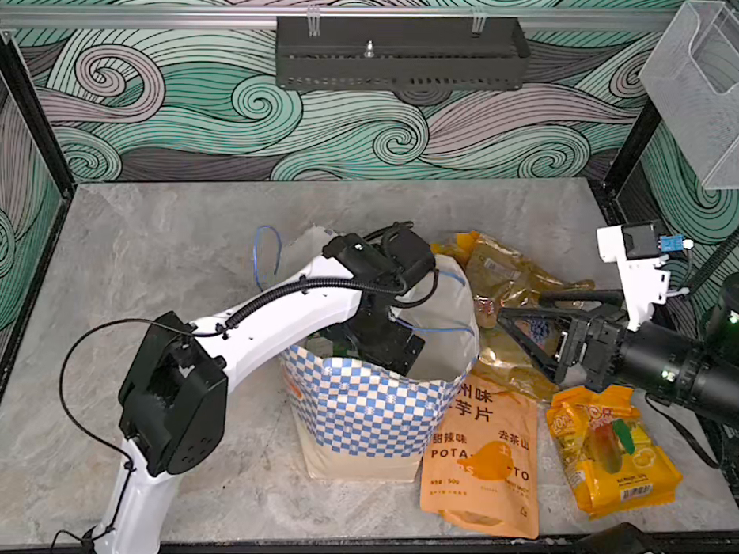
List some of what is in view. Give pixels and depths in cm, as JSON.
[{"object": "yellow snack bag", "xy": [600, 435], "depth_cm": 84.8}, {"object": "orange potato chips bag", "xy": [486, 428], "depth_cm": 86.6}]
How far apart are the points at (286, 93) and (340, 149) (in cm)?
17.4
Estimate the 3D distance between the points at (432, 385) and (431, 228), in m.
0.556
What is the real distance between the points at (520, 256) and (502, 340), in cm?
17.3
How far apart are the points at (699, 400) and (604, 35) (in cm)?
78.4
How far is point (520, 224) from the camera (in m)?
1.182
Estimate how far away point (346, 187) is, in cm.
125.8
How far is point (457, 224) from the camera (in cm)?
118.7
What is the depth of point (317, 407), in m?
0.724
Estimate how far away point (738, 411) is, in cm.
43.9
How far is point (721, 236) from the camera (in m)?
0.972
